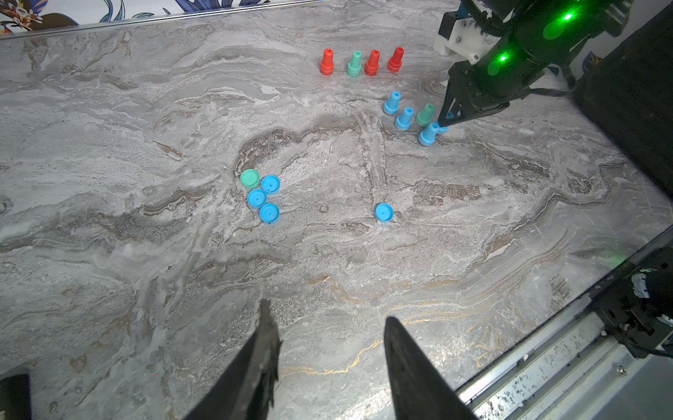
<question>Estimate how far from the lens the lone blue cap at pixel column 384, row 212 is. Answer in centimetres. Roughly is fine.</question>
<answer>35 centimetres</answer>
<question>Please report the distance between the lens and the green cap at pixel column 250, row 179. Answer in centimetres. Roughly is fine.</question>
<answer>34 centimetres</answer>
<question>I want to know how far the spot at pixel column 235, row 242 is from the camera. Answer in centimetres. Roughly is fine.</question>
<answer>30 centimetres</answer>
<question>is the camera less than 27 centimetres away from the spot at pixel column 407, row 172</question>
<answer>Nope</answer>
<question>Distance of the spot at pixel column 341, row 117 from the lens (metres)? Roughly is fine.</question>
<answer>0.41 metres</answer>
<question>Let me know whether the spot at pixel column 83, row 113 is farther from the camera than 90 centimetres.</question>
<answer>Nope</answer>
